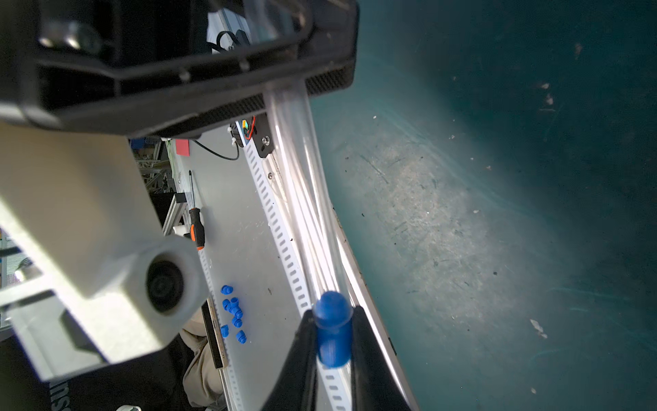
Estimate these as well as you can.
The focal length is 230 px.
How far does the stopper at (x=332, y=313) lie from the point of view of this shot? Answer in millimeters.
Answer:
79 millimeters
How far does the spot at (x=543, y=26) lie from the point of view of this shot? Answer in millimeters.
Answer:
139 millimeters
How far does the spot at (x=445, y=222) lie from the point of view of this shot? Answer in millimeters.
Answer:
187 millimeters
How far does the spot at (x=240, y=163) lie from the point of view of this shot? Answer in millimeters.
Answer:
426 millimeters
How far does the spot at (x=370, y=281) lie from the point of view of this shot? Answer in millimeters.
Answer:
244 millimeters
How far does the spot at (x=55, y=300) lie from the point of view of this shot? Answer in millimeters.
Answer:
62 millimeters
